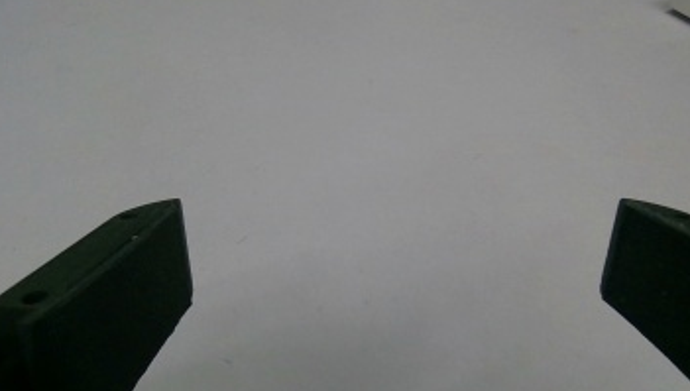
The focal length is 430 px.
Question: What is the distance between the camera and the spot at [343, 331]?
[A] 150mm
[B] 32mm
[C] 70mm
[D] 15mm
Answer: [A] 150mm

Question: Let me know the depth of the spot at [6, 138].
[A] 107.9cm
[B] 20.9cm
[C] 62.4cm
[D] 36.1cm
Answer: [B] 20.9cm

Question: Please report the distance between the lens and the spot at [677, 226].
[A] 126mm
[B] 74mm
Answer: [B] 74mm

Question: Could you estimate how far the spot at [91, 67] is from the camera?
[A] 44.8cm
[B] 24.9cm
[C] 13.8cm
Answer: [B] 24.9cm

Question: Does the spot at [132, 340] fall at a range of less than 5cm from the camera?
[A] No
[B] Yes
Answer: [A] No

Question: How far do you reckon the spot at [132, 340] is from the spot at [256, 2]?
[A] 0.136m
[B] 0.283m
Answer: [B] 0.283m

